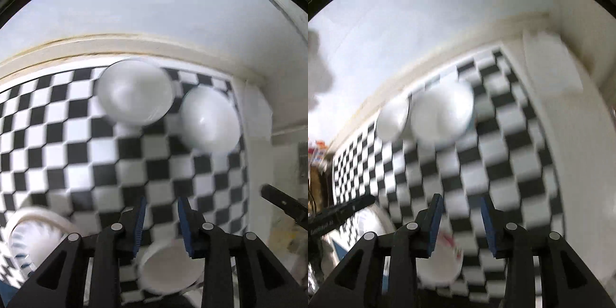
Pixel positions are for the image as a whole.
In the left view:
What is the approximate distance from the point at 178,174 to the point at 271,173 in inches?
12.25

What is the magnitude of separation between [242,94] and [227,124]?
190 mm

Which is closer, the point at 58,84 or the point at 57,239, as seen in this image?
the point at 57,239

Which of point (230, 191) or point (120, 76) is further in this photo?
point (230, 191)

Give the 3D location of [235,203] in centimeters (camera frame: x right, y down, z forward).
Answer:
(18.0, 10.9, 27.2)

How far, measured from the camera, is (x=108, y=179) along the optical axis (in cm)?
21.7

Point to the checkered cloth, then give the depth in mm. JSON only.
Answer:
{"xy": [64, 142], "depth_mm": 205}

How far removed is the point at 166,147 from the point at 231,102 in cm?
20.9

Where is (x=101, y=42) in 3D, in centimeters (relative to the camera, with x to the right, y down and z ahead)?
(-10.5, -21.8, 20.7)

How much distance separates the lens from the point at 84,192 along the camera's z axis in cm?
20.5

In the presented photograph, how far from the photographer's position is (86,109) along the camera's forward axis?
0.219 m

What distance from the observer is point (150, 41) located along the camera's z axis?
22.7 cm

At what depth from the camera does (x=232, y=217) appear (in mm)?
267

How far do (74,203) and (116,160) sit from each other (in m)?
0.100

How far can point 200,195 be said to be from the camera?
0.828 feet

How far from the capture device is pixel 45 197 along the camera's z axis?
18.6cm

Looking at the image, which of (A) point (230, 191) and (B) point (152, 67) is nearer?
(B) point (152, 67)

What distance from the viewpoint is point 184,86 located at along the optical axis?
0.271 m
